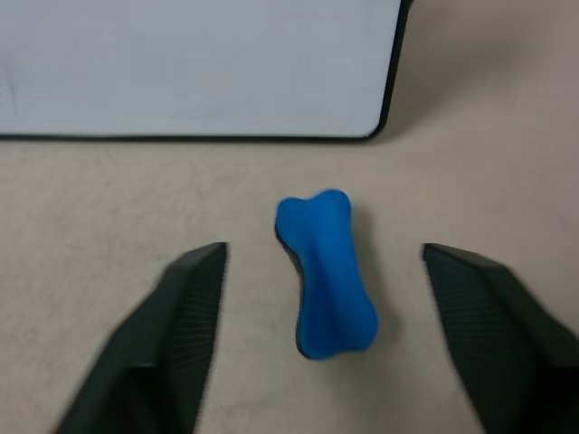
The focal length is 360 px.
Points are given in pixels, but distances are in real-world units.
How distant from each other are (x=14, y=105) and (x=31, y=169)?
1.52 inches

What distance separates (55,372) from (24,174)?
0.389 ft

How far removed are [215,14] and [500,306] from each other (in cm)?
17.4

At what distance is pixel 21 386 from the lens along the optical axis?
15.6cm

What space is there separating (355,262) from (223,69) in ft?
0.41

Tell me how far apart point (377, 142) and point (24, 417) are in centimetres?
22.4

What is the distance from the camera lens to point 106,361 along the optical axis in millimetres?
61

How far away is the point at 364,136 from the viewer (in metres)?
0.22

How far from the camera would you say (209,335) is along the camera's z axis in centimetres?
8.2

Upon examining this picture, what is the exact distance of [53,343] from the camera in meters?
0.17

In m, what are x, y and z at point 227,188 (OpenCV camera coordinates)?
(-0.033, -0.016, 0.205)

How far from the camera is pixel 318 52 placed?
184mm

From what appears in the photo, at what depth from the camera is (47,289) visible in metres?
0.18

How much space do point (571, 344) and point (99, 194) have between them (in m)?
0.21

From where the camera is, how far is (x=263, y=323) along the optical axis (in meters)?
0.17

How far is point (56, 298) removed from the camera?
0.17m

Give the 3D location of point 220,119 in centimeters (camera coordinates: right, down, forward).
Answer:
(-3.8, -5.8, 21.3)

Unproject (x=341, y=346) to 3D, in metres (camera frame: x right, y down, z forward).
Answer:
(0.023, 0.053, 0.146)
